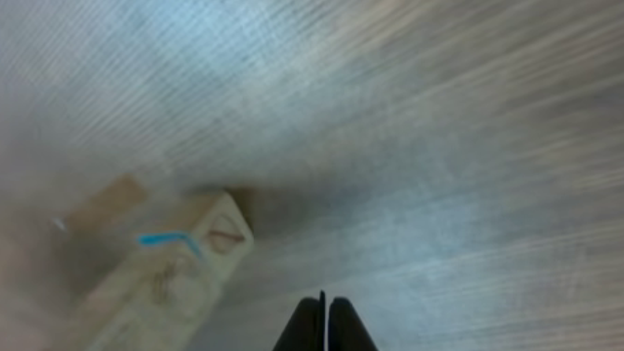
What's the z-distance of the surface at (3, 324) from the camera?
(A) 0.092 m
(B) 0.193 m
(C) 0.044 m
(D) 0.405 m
D
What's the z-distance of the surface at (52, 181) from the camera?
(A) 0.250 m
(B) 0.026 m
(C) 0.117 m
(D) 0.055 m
A
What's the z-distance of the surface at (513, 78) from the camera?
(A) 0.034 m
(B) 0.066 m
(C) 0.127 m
C
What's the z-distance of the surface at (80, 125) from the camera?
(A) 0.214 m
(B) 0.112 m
A
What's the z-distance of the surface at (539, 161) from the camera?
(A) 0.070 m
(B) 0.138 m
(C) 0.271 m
B
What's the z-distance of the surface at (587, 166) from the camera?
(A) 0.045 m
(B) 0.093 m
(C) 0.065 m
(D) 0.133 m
D
